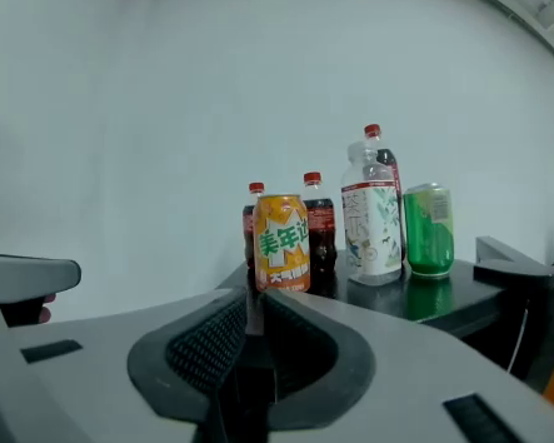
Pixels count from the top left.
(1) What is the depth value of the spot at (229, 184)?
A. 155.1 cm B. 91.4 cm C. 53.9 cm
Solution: C. 53.9 cm
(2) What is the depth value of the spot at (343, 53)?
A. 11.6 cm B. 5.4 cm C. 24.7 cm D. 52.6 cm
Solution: D. 52.6 cm
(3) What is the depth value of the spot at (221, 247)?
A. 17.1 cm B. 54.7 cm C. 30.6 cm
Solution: B. 54.7 cm
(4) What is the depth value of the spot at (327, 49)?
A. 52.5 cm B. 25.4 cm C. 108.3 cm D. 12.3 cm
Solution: A. 52.5 cm
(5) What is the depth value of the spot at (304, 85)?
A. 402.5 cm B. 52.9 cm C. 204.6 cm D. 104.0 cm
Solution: B. 52.9 cm
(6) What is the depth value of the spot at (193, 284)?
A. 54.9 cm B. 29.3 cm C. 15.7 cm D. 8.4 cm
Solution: A. 54.9 cm
